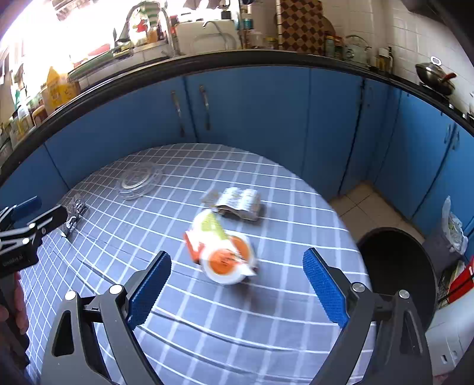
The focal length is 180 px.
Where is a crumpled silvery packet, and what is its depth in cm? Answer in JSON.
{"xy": [238, 204], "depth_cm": 19.9}
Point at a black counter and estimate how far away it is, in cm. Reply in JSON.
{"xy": [207, 63], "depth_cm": 32.1}
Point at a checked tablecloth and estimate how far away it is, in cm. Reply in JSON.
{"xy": [207, 319], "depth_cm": 13.0}
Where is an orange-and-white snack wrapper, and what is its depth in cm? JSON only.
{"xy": [224, 252], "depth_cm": 13.6}
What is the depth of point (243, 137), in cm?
48.5
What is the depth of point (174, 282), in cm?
15.6
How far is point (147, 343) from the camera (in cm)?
11.0
